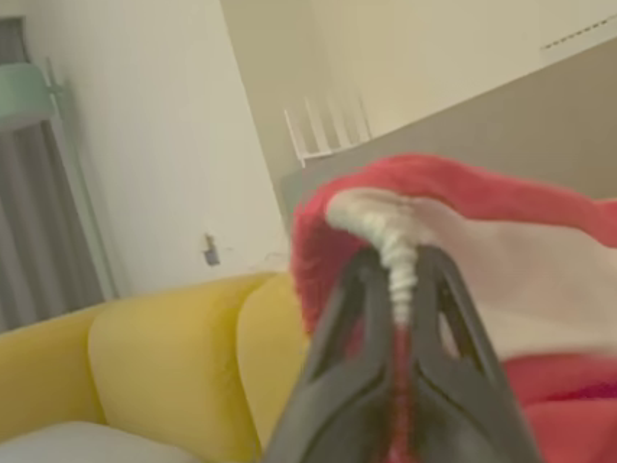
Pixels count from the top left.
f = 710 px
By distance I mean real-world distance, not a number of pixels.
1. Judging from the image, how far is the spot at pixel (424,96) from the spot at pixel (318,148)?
0.31 m
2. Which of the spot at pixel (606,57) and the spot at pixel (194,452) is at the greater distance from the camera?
the spot at pixel (194,452)
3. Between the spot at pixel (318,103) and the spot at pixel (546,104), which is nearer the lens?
the spot at pixel (546,104)
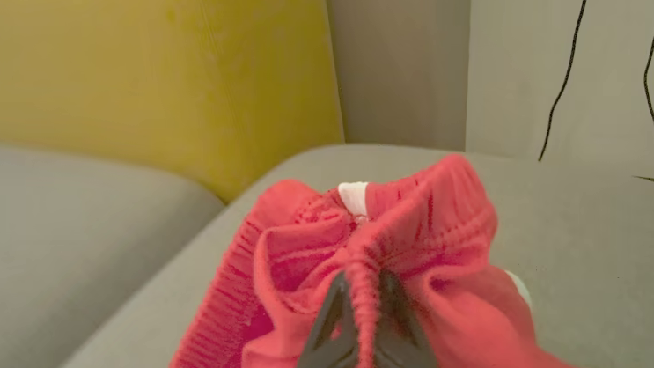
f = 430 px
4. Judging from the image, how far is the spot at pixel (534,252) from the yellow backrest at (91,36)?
0.66 m
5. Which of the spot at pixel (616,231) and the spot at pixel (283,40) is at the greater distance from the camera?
the spot at pixel (283,40)
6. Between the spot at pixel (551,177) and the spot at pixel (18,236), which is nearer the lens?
the spot at pixel (551,177)
